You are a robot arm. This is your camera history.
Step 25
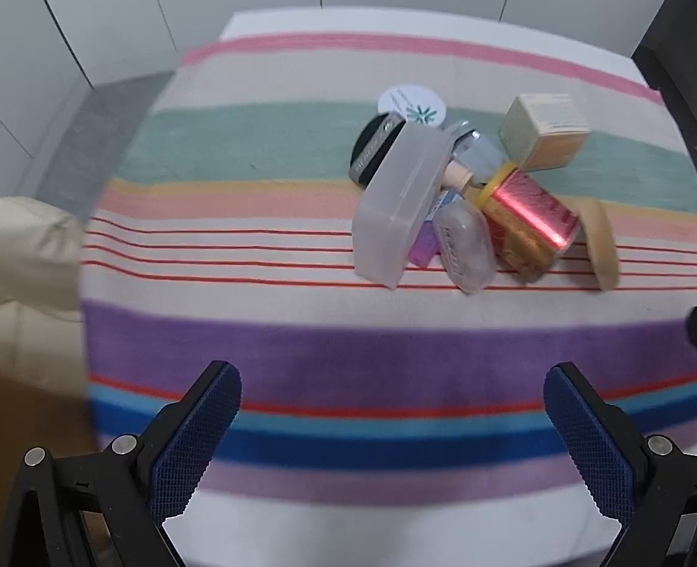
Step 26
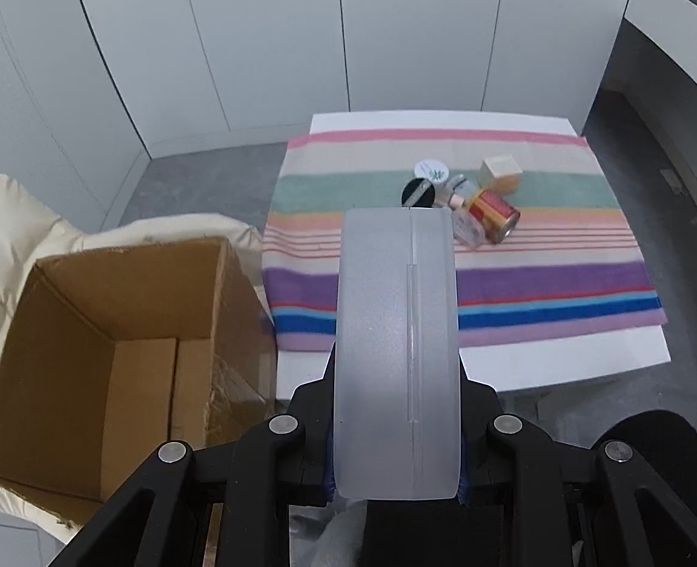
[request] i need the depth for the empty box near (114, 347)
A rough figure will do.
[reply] 0.52 metres
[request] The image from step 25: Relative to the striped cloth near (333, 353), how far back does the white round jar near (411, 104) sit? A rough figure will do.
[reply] 0.04 metres
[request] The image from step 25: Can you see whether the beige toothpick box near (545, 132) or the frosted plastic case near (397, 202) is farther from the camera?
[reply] the beige toothpick box
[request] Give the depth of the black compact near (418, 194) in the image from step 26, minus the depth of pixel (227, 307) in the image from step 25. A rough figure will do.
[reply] 0.29 metres
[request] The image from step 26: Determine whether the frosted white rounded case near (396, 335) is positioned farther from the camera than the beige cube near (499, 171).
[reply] nope
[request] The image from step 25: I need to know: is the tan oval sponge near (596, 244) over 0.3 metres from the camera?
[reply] nope
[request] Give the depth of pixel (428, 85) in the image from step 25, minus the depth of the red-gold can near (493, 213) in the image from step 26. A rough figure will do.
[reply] -0.17 metres
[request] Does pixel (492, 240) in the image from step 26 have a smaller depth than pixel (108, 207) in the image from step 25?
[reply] nope
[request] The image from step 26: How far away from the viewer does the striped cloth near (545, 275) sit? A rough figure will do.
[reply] 0.47 metres
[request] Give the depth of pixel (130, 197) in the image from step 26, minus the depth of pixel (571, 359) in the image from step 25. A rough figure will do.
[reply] 1.09 metres
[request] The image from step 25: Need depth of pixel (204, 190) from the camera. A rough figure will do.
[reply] 0.27 metres
